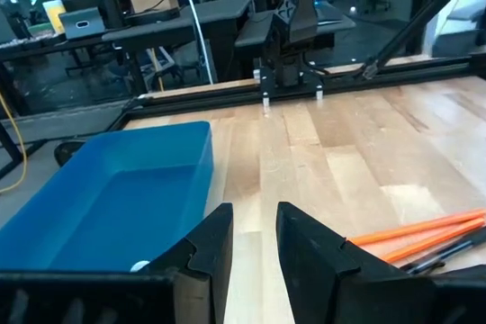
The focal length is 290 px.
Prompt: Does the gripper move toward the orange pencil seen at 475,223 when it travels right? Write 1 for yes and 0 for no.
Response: 1

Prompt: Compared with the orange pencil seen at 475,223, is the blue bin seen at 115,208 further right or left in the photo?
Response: left

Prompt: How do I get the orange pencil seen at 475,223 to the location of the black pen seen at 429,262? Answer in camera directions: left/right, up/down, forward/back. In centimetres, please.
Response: left: 6.3 / down: 2.7 / back: 2.8

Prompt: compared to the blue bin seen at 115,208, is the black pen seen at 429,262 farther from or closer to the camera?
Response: closer

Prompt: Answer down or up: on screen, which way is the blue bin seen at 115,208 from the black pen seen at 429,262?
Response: up

